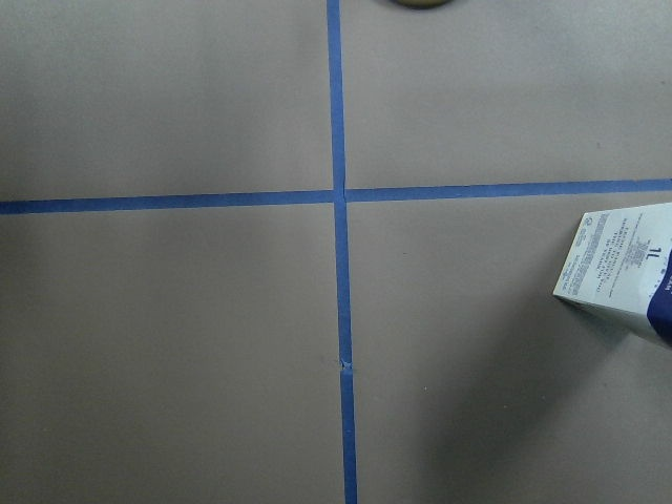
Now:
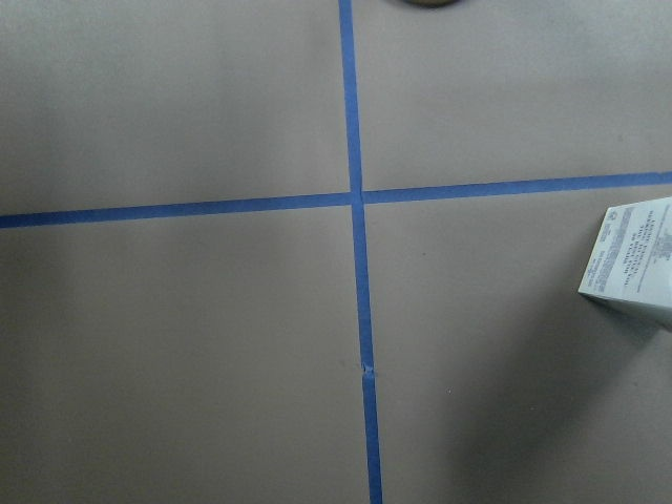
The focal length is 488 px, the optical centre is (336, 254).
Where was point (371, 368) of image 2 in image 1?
[349, 364]
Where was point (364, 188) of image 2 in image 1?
[347, 186]
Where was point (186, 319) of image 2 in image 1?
[165, 313]
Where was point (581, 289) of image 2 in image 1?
[555, 291]
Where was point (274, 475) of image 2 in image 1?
[250, 469]
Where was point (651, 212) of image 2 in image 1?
[625, 220]
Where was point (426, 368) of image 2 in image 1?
[404, 365]
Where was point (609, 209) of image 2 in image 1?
[585, 215]
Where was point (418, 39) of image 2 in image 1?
[405, 39]
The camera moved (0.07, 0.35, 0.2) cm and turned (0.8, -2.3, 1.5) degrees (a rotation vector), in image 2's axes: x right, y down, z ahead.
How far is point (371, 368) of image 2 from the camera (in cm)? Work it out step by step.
In image 1: (349, 364)
Lens distortion: small
Without the rotation = (349, 364) rotated by (-0.8, 2.3, -1.5) degrees = (372, 371)
Parallax in y = 371 - 368 = 3 px, too small to triangulate
Estimated depth: about 38.0 cm
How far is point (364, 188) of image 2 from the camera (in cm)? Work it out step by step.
In image 1: (347, 186)
Lens distortion: small
Without the rotation = (347, 186) rotated by (-0.8, 2.3, -1.5) degrees = (365, 192)
Parallax in y = 192 - 188 = 4 px, too small to triangulate
Estimated depth: about 37.9 cm
